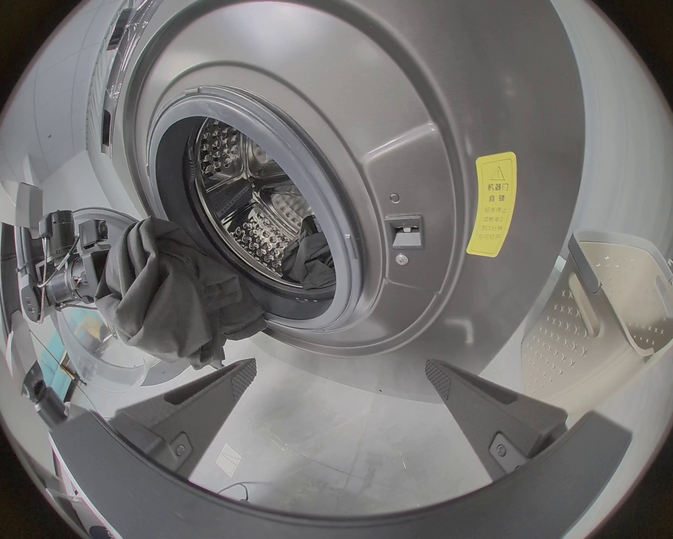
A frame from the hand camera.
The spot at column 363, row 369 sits 0.305 meters from the camera.
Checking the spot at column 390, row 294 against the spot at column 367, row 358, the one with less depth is the spot at column 390, row 294.
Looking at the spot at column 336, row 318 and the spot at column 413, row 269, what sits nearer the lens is the spot at column 413, row 269.
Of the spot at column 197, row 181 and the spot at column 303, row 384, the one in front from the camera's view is the spot at column 197, row 181.
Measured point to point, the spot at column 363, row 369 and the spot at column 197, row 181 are 0.444 meters apart.
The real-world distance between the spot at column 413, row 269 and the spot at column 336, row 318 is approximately 0.119 meters.
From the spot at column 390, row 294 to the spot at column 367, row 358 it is 0.156 meters.
